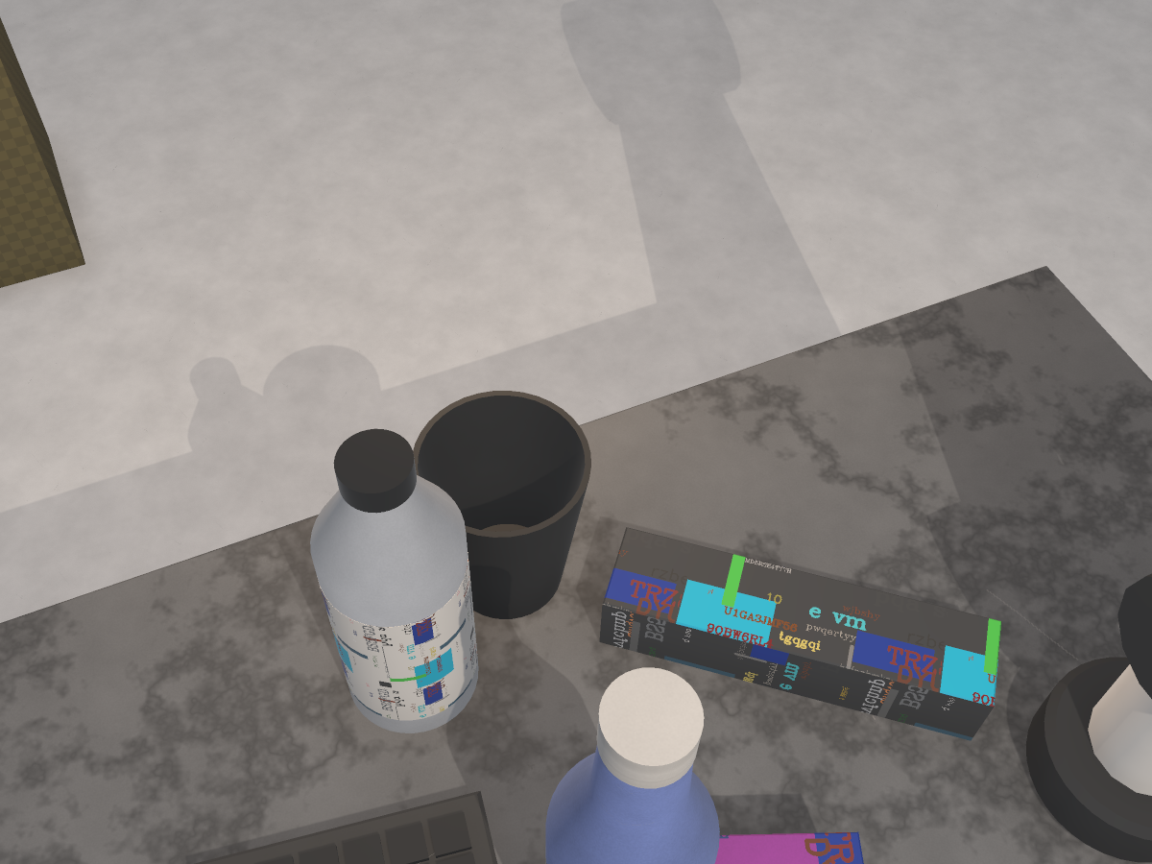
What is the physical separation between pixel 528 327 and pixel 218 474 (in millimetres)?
415

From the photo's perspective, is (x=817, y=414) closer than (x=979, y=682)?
No

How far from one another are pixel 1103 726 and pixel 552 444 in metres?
0.279

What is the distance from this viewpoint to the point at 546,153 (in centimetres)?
175.8

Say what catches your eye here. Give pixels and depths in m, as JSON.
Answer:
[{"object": "box", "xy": [803, 634], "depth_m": 0.586}]

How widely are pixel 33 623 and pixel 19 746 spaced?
65 mm

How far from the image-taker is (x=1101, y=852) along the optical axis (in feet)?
1.848

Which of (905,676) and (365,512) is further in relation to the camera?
(905,676)

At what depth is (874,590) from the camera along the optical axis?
601mm

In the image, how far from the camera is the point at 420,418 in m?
1.473

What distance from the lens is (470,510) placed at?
2.111 feet

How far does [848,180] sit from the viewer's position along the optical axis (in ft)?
5.699

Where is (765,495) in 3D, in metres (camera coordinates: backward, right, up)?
(-0.681, 0.103, -0.035)

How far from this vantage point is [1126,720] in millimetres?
529

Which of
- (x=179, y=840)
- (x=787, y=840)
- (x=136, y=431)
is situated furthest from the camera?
(x=136, y=431)

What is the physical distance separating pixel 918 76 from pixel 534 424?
1480 millimetres

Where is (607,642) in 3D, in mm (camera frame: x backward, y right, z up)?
(-623, 16, -105)

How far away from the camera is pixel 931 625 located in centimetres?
59.0
